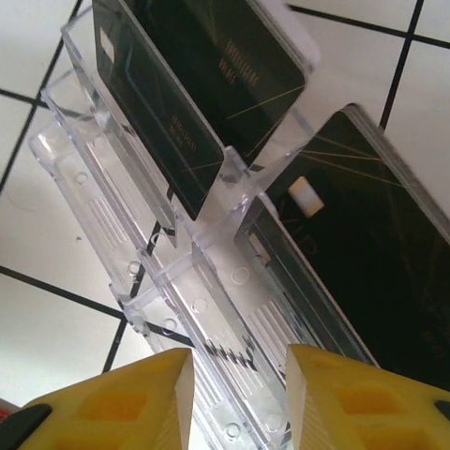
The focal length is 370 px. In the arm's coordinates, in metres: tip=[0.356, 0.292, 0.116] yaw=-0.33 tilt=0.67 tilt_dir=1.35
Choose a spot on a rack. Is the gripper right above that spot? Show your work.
Rack: pixel (202, 309)
Where the gripper would land: (255, 334)
Error right in the picture ≈ -0.028 m
Error up in the picture ≈ 0.013 m
Picture right, in the arm's axes = (cos(yaw), sin(yaw)) = (cos(-0.33), sin(-0.33)) = (0.946, -0.324)
Picture up, in the arm's axes = (-sin(yaw), cos(yaw)) = (0.324, 0.946)
Move = error right × picture right + error up × picture up = -0.028 × (0.946, -0.324) + 0.013 × (0.324, 0.946) = (-0.022, 0.021) m
New position = tip + move = (0.356, 0.292) + (-0.022, 0.021) = (0.334, 0.313) m
Distance to move = √((-0.022)² + 0.021²) = 0.030 m
Lined up (within 0.02 m)? 0.030 ≥ 0.02, so no
